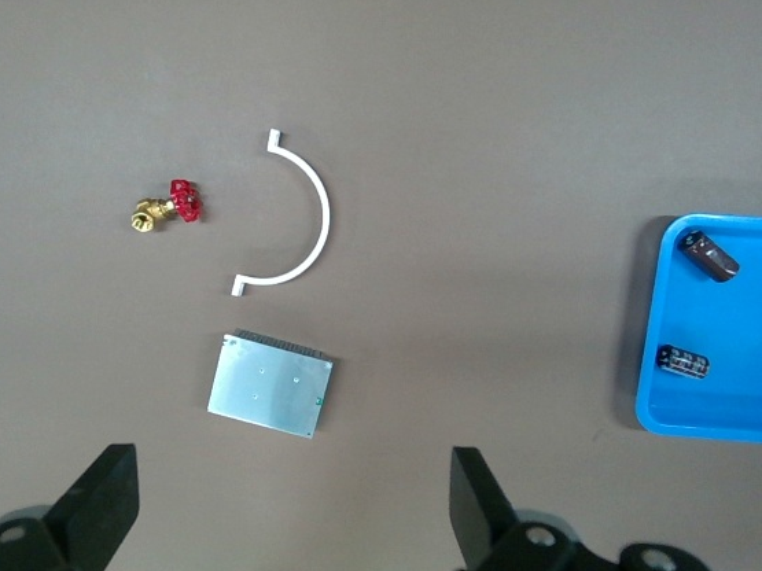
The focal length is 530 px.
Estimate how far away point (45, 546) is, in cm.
10.1
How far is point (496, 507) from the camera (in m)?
0.117
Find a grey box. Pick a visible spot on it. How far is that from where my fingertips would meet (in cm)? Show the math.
Where the fingertips would meet: pixel (293, 476), depth ≈ 16.4 cm
Grey box: pixel (272, 382), depth ≈ 62.7 cm
Ahead = object depth − fingertip depth = 62.7 − 16.4 = 46.3 cm
Right of the fingertips ≈ -5.4 cm
Down from the fingertips ≈ 6.4 cm
Straight-line distance = √(ahead² + right² + down²) = √(46.3² + (-5.4)² + 6.4²) = 47.1 cm
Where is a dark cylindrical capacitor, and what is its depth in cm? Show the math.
Location: (696, 245)
Edge pixels: (684, 236), (732, 277)
Size in the image = √((732 − 684)² + (277 − 236)²) = 63 px
True size ≈ 6.9 cm
Distance = focal length × true size / size in the image = 530 × 6.9 / 63 = 58.0 cm
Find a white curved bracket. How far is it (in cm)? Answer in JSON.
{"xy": [275, 148], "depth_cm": 60.8}
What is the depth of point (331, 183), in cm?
62.8
